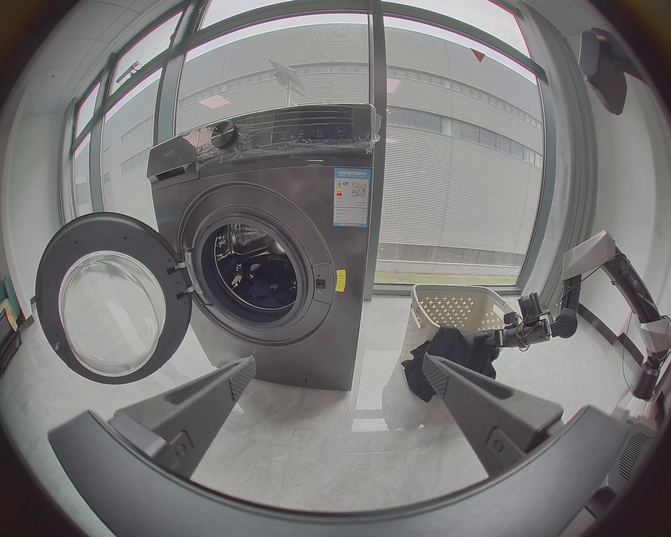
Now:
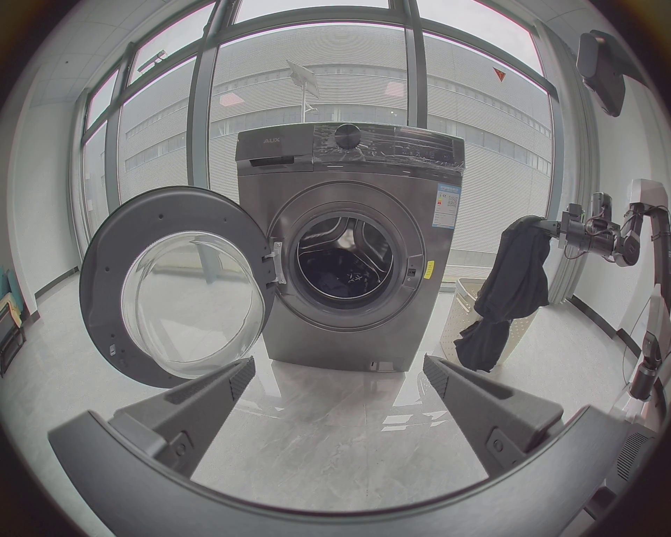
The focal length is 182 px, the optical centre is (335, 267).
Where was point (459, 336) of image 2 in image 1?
[410, 355]
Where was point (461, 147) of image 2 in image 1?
[366, 116]
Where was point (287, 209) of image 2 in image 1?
[188, 219]
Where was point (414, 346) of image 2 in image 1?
[350, 363]
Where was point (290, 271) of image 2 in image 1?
[207, 281]
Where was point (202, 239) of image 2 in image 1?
[106, 257]
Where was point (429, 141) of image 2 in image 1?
[317, 116]
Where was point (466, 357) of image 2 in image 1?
[415, 382]
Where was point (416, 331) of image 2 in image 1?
[345, 350]
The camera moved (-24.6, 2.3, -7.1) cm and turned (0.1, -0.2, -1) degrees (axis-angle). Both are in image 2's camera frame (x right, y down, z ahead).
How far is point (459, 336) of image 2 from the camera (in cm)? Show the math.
In image 1: (410, 355)
Lens distortion: too large to triangulate
Estimated depth ≈ 63.6 cm
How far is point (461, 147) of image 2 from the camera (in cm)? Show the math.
In image 1: (366, 116)
Lens distortion: too large to triangulate
Estimated depth ≈ 33.7 cm
